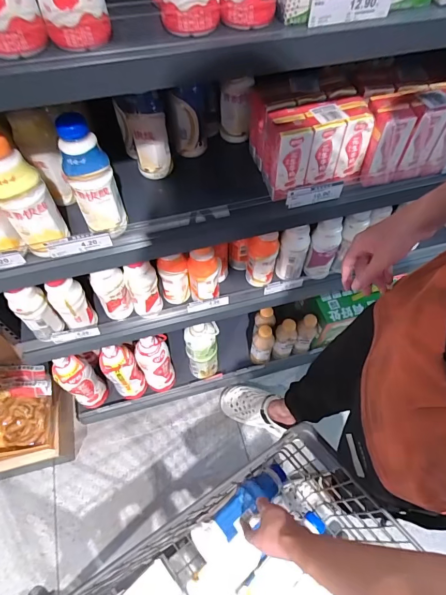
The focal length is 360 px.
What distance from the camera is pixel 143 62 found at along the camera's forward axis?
1.270ft

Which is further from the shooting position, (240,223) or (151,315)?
(151,315)

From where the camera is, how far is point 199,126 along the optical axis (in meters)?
0.700

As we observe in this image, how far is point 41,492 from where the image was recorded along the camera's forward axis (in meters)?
1.126

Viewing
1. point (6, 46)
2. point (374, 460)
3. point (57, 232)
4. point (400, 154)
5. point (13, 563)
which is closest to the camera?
point (6, 46)

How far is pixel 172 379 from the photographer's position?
44.05 inches

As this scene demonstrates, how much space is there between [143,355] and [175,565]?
458 mm

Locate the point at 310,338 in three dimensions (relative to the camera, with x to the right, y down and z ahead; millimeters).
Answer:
(271, 126, 1132)

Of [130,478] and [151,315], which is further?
[130,478]

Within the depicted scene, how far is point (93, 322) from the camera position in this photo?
2.749 ft

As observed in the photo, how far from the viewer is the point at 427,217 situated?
42.5cm

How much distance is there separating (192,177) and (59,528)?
107.5 centimetres

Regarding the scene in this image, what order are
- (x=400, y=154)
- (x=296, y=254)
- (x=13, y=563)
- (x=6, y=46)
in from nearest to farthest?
(x=6, y=46), (x=400, y=154), (x=296, y=254), (x=13, y=563)

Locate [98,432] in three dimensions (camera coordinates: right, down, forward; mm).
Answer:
(-422, 458, 1232)

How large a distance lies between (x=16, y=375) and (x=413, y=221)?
1.066 m

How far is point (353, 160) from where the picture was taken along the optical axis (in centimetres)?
64.6

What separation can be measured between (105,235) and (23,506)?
0.980 m

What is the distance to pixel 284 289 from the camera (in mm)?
906

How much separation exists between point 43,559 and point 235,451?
2.041 ft

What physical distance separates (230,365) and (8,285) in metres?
0.747

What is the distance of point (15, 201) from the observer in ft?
1.677

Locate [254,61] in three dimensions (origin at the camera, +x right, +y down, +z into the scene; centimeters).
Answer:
(3.6, -26.6, 41.0)

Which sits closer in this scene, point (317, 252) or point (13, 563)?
point (317, 252)
